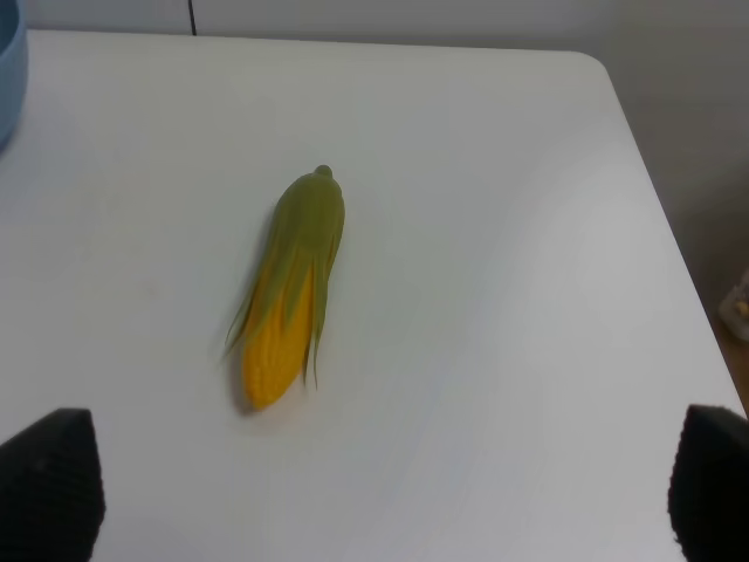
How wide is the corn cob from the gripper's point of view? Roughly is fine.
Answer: 0.05 m.
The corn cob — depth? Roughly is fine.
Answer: 0.43 m.
